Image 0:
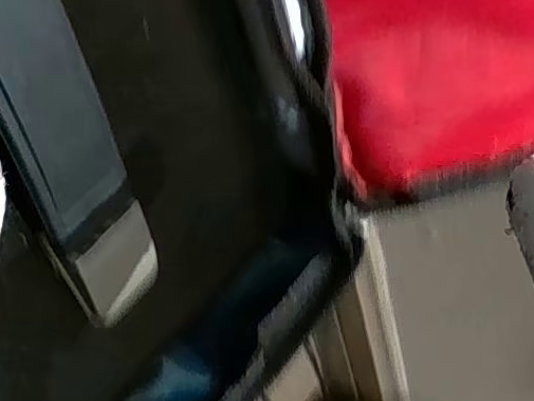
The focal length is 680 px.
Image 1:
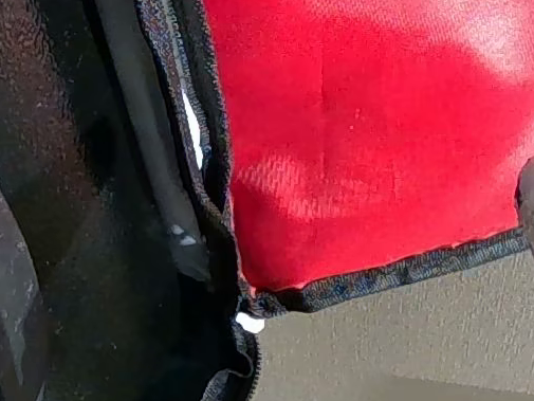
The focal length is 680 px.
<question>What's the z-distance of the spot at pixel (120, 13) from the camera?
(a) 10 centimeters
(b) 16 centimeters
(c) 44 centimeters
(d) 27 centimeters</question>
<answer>b</answer>
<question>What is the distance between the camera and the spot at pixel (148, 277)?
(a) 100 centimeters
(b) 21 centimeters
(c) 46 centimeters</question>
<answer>b</answer>
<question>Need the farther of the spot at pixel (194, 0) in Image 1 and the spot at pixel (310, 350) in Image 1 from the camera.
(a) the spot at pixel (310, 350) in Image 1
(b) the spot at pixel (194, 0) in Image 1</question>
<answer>a</answer>
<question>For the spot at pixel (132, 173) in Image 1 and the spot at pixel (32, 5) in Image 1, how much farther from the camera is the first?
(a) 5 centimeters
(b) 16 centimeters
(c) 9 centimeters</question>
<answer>a</answer>
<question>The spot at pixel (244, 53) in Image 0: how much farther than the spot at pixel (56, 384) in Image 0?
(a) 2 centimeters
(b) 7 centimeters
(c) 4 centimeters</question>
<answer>c</answer>
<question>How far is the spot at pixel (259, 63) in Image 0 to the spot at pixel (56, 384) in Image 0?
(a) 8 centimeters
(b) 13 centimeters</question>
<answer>b</answer>
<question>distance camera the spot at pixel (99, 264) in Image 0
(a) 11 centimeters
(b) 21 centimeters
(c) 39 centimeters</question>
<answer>b</answer>
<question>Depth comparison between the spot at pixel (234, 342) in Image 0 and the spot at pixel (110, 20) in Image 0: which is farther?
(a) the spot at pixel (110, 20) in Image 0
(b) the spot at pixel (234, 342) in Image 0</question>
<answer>b</answer>
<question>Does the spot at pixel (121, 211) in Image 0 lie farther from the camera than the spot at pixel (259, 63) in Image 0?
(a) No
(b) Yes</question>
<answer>a</answer>
